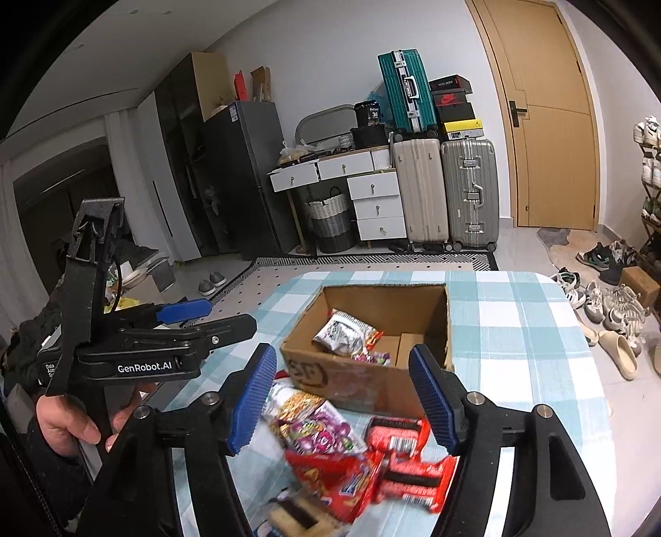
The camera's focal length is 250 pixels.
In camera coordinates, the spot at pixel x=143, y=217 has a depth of 237.5 centimeters.
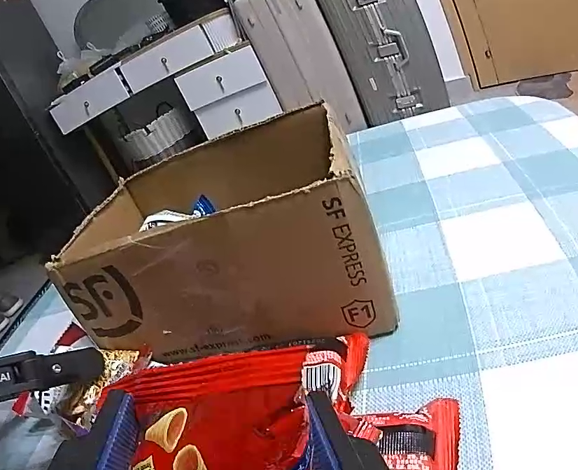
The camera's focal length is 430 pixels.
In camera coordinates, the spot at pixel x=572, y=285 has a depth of 21.9 centimeters.
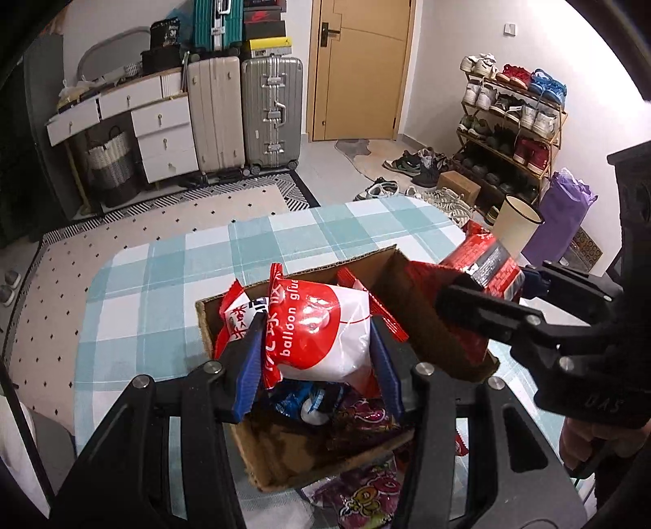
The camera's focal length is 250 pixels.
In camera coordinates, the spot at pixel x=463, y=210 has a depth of 122.1 centimeters.
